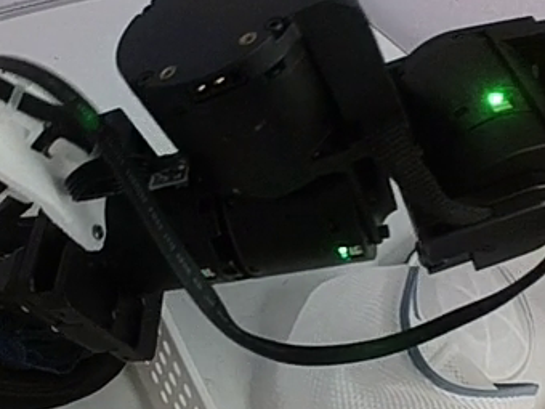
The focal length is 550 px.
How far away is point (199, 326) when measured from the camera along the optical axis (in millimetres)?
406

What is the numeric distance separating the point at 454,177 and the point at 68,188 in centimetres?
13.5

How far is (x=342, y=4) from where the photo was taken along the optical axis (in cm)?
13.1

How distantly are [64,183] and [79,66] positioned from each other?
16.09 inches

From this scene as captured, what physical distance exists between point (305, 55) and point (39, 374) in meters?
0.238

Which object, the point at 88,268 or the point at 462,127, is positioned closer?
the point at 462,127

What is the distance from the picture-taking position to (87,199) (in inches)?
7.72

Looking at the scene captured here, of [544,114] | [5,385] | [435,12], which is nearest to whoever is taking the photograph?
[544,114]

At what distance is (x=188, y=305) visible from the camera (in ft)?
1.359

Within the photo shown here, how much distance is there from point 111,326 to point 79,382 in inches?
4.55

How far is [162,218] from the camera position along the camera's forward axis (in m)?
0.182

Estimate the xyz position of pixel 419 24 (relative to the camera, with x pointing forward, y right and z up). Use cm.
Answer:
(79.3, 22.5, 27.6)

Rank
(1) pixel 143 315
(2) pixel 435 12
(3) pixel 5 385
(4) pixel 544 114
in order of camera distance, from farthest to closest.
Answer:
(2) pixel 435 12 > (3) pixel 5 385 > (1) pixel 143 315 > (4) pixel 544 114

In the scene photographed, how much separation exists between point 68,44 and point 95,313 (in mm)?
460

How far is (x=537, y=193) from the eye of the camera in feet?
0.545

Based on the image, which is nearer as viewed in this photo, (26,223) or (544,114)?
(544,114)

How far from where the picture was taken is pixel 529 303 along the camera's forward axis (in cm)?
52.8

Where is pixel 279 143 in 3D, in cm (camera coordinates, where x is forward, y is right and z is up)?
(15.1, 0.2, 1.7)

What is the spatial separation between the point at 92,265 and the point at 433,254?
12.8cm

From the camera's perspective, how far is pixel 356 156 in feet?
0.543

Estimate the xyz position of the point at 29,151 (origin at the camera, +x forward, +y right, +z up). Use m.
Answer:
(0.179, -0.085, 0.019)

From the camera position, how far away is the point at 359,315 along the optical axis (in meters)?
0.330

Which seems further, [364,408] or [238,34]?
[364,408]
